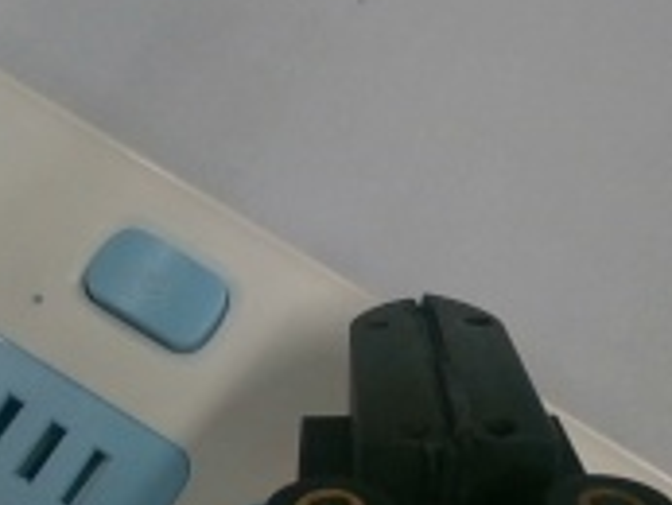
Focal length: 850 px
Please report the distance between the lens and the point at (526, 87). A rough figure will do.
Roughly 166 mm
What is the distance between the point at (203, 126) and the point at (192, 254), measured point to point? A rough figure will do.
Roughly 45 mm
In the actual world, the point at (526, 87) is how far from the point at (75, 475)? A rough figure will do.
Roughly 111 mm
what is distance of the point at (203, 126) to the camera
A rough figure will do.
Roughly 154 mm
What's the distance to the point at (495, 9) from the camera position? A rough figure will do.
Roughly 171 mm
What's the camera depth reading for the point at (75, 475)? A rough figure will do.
Roughly 103 mm
